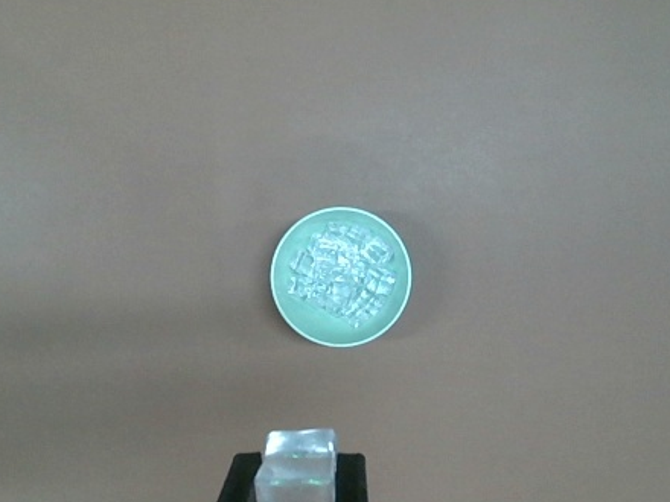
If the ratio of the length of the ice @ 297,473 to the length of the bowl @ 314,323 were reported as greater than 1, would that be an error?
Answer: yes
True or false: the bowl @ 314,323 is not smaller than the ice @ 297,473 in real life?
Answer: true
